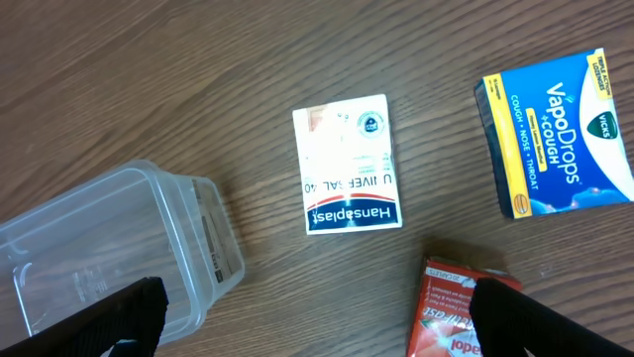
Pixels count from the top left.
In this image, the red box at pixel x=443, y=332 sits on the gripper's right.
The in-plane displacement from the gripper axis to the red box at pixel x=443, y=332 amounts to 10.1 cm to the right and 14.4 cm down.
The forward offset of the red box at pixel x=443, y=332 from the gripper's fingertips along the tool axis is 10.6 cm.
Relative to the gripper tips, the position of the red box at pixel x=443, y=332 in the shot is lower.
